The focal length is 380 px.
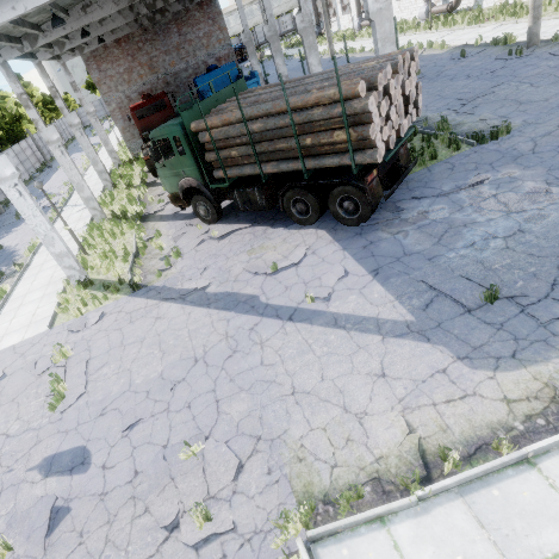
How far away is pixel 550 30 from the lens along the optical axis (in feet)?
70.5

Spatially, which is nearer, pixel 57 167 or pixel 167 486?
pixel 167 486

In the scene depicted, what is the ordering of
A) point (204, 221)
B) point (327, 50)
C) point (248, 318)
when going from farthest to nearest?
1. point (327, 50)
2. point (204, 221)
3. point (248, 318)

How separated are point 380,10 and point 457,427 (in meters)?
12.6

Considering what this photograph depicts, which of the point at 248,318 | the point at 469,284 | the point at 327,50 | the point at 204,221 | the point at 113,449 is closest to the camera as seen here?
the point at 113,449

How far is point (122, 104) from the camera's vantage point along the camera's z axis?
29.6 m

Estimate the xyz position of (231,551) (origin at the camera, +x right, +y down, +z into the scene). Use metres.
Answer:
(-0.66, 3.75, 4.90)

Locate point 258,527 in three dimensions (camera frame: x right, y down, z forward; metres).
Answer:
(-0.30, 3.50, 5.09)

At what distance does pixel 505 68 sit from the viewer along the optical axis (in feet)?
61.5

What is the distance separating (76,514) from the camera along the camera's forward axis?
596cm

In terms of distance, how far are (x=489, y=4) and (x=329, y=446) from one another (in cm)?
3850

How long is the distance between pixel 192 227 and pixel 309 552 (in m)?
12.3

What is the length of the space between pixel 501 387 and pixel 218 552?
4768 mm

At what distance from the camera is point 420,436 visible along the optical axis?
5.62m

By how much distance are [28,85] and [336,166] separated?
75.1 m

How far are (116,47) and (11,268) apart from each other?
61.7ft

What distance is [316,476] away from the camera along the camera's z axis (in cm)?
550

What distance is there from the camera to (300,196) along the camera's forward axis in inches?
458

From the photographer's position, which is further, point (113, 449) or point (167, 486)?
point (113, 449)

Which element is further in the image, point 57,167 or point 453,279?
point 57,167

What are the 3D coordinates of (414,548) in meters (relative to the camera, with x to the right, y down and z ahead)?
(1.60, 3.23, 4.47)

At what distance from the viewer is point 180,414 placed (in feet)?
23.7

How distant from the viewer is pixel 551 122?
12888 mm
